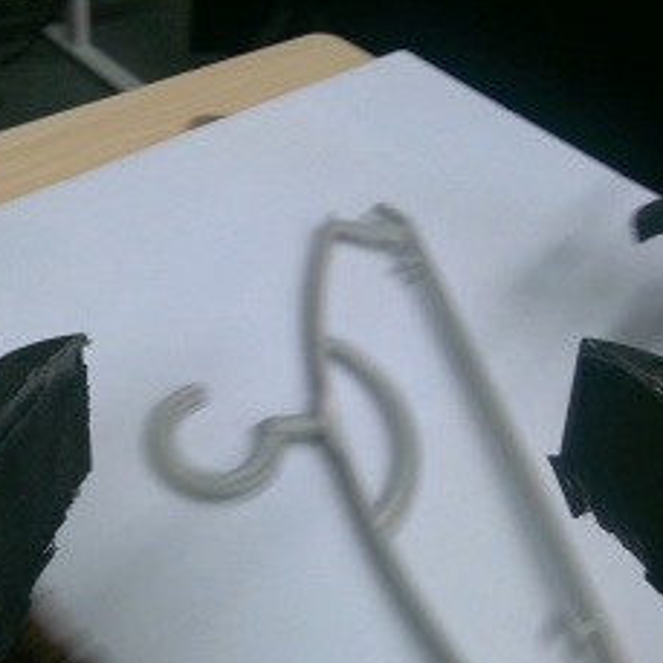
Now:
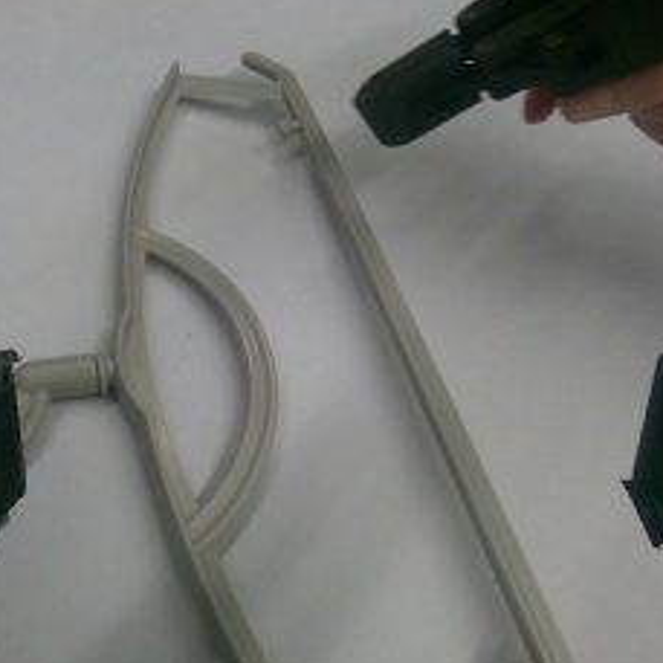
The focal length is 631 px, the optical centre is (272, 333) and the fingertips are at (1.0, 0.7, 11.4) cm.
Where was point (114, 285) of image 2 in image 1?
[309, 367]
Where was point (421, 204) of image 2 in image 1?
[505, 317]
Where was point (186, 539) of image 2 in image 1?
[373, 530]
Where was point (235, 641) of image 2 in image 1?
[411, 594]
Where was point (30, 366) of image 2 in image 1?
[274, 420]
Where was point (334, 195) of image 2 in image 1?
[446, 311]
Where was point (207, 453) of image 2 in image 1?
[378, 478]
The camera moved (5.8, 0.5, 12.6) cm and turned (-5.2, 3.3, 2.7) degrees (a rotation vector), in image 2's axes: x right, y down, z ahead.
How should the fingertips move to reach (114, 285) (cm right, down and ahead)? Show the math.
Match in image 1: (309, 367)
Lens distortion: small
Without the rotation = (309, 367) rotated by (5.2, -3.3, -2.7) degrees = (273, 309)
Disparity in x = 273 − 114 = 159 px
Pixels from centre = 273 − 272 = 1 px
Depth = (focal length × move right − pixels from centre × move ahead) ÷ disparity = (631 × 5.8 − 1 × 12.6) ÷ 159 = (3659.8 − 12.6) ÷ 159 = 3647.2 ÷ 159 = 22.9 cm
Right of the camera = (x − centre x) × depth ÷ focal length = (114 − 272) × 22.9 ÷ 631 = -5.7 cm
Down from the camera = (y − centre y) × depth ÷ focal length = (285 − 333) × 22.9 ÷ 631 = -1.7 cm
Offset = (right, down, depth) − fingertips = (-5.7, -1.7, 22.9) − (1.0, 0.7, 11.4) = (-6.7, -2.4, 11.5) cm
If I closed now, would that point be between the fingertips? no
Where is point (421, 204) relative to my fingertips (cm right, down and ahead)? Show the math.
Match in image 1: (505, 317)
Lens distortion: small
Without the rotation = (505, 317) rotated by (5.2, -3.3, -2.7) degrees = (464, 250)
Disparity in y = 250 − 204 = 46 px
Pixels from centre = 250 − 333 = -83 px
Depth = (focal length × move down − pixels from centre × move ahead) ÷ disparity = (631 × 0.5 − (-83) × 12.6) ÷ 46 = (315.5 − (-1045.8)) ÷ 46 = 1361.3 ÷ 46 = 29.6 cm
Right of the camera = (x − centre x) × depth ÷ focal length = (421 − 272) × 29.6 ÷ 631 = 7.0 cm
Down from the camera = (y − centre y) × depth ÷ focal length = (204 − 333) × 29.6 ÷ 631 = -6.1 cm
Offset = (right, down, depth) − fingertips = (7.0, -6.1, 29.6) − (1.0, 0.7, 11.4) = (6.0, -6.8, 18.2) cm
If I closed now, would that point be between the fingertips? no
